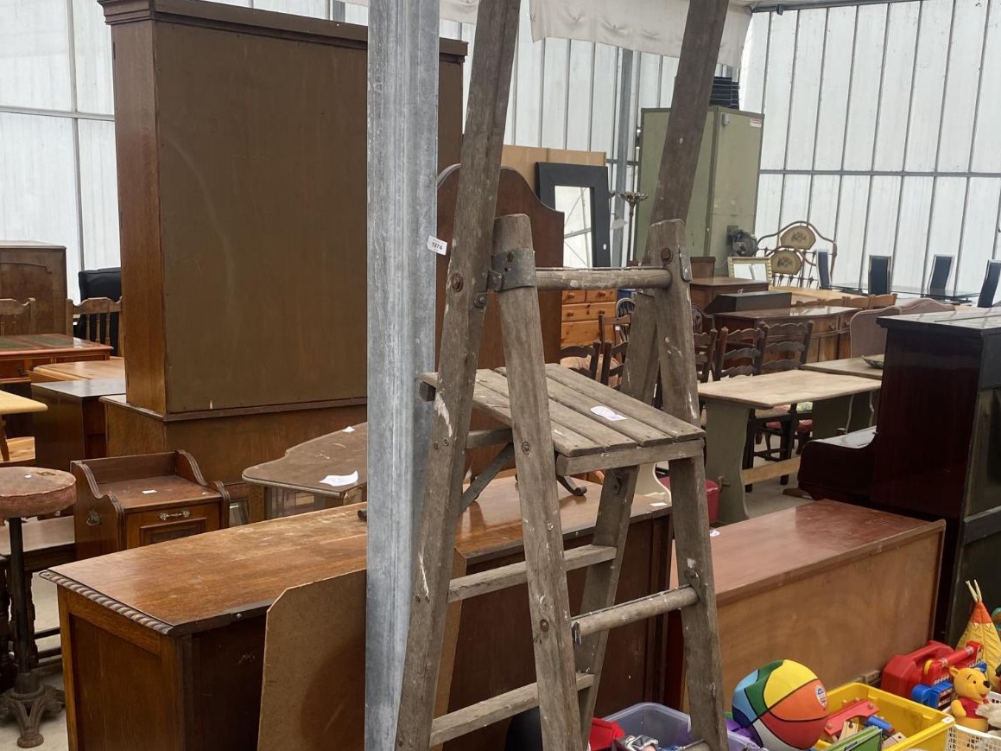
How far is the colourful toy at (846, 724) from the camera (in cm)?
368.6
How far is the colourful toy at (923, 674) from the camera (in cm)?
433.6
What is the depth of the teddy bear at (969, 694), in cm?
426.2
